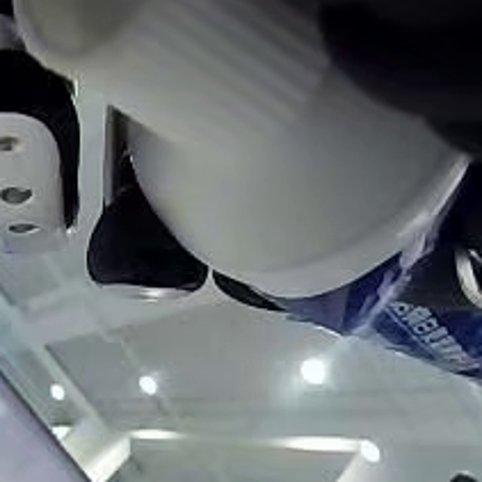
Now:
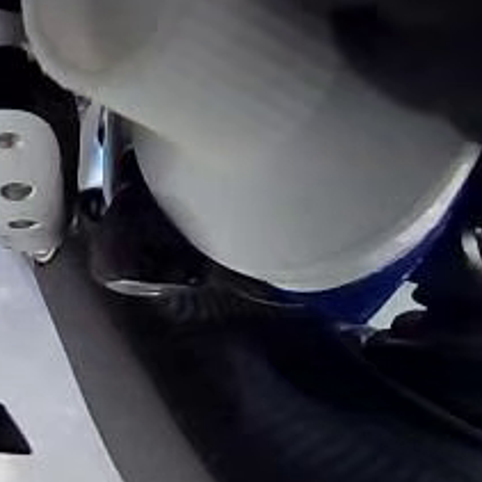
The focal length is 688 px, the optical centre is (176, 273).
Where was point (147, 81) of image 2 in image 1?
on the gripper
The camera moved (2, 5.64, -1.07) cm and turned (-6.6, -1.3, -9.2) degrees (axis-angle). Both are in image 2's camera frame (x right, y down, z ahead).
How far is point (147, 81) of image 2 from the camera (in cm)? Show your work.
In image 1: it moves with the camera, so can't triangulate
Depth by eye ≈ 6.0 cm
